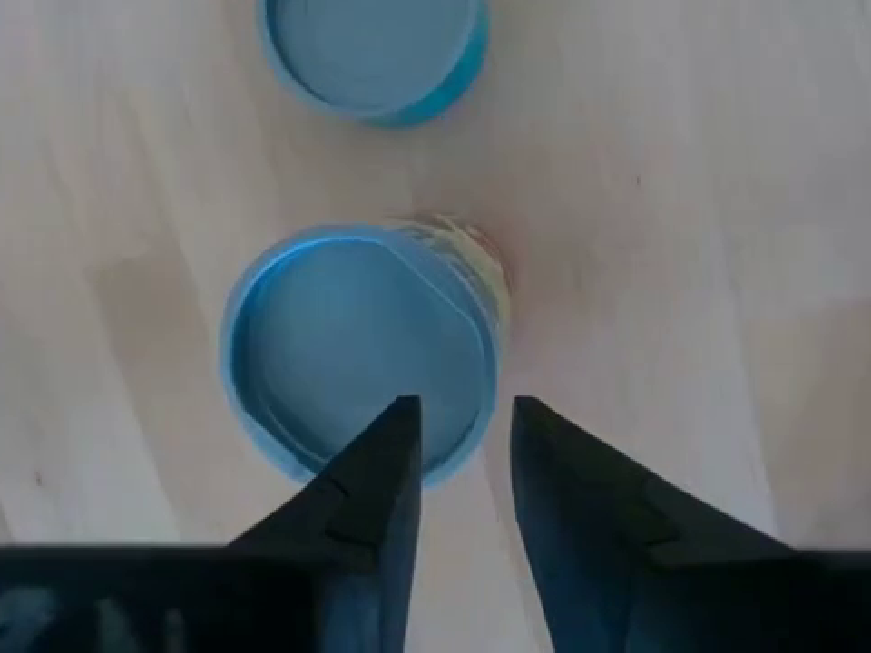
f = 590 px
Straight-line distance, gripper fingertips to the neighbour @ (x=372, y=49)?
A) 18 cm B) 28 cm C) 12 cm D) 8 cm
C)
Where is the mid-bench can @ (x=362, y=350) relative to my fingertips, in my own frame?
A) right 2 cm, up 0 cm, forward 3 cm B) left 2 cm, up 0 cm, forward 3 cm
B)
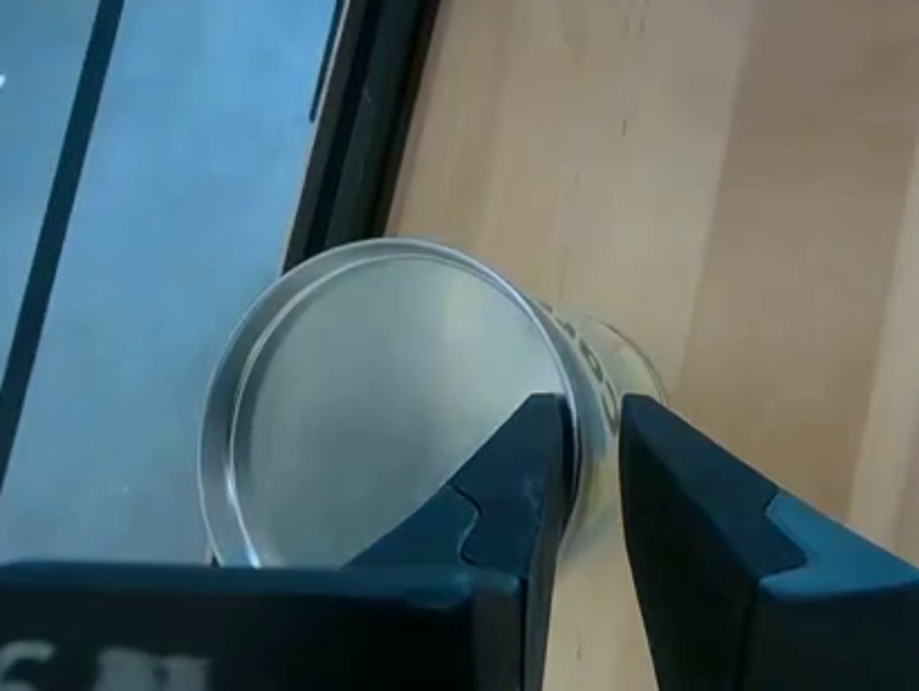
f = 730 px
Straight-line distance, gripper fingertips to the carrot-labelled can @ (x=382, y=416)?
A) 2 cm B) 3 cm
B)
